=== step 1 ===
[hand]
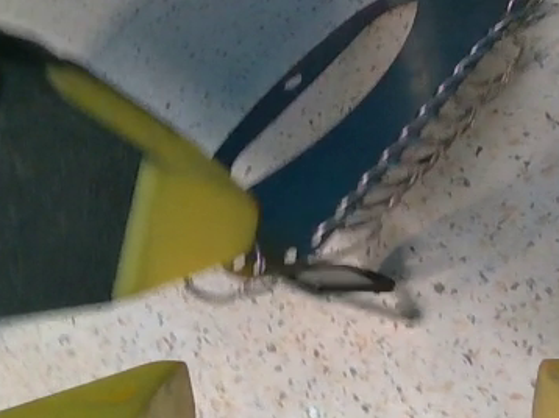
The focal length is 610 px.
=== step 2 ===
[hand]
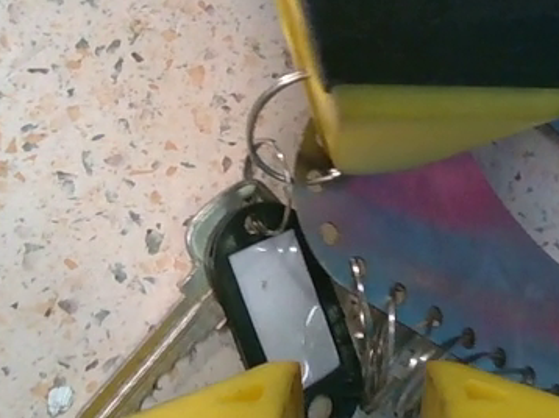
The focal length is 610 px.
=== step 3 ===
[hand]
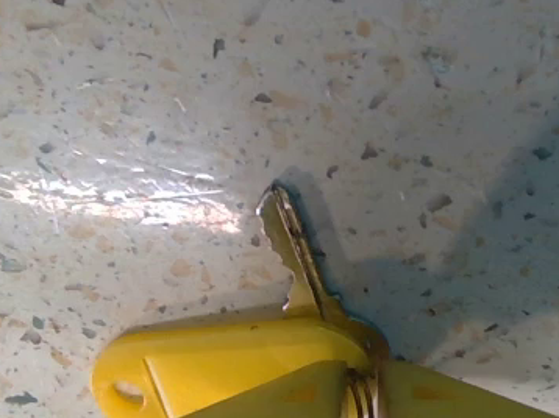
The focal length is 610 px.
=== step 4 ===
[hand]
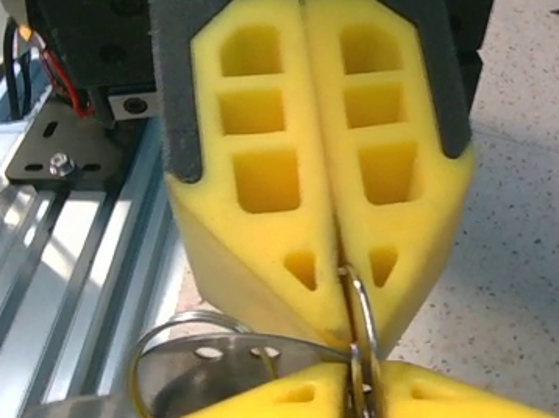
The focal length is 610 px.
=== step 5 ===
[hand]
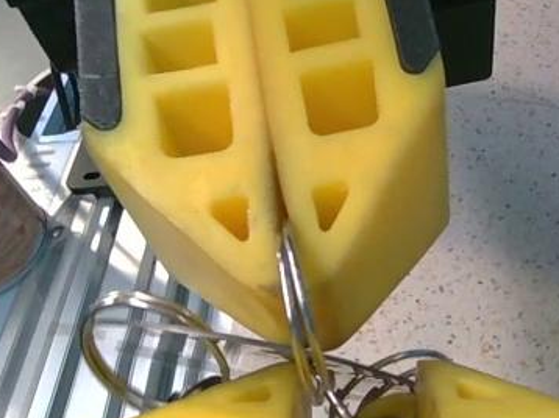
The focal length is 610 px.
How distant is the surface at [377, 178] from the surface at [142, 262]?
Looks like 302 mm.
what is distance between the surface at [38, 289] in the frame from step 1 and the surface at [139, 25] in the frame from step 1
I get 245 mm.
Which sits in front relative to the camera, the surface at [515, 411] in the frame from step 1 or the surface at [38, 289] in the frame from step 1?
Should be the surface at [38, 289] in the frame from step 1.
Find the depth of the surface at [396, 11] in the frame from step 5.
It's about 84 mm away.
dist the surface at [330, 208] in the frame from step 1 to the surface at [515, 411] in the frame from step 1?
That's roughly 80 mm.
